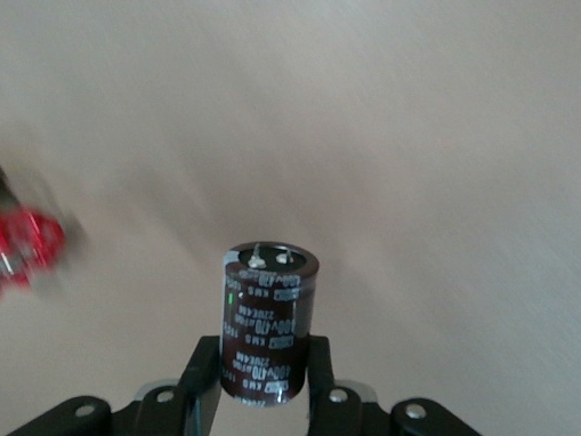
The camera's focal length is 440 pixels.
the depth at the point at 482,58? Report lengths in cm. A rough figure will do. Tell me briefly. Around 16 centimetres.
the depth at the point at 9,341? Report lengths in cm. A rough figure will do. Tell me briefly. Around 25 centimetres.
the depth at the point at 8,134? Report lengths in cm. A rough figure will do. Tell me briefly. Around 21 centimetres.
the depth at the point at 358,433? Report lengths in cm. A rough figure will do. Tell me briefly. Around 10 centimetres.
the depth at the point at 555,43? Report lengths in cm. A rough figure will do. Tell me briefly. Around 16 centimetres.
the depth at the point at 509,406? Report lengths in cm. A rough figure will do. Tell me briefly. Around 20 centimetres.
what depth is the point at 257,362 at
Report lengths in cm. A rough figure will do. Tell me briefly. It's about 14 centimetres away.
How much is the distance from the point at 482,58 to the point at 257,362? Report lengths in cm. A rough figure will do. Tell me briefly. It comes to 14 centimetres.
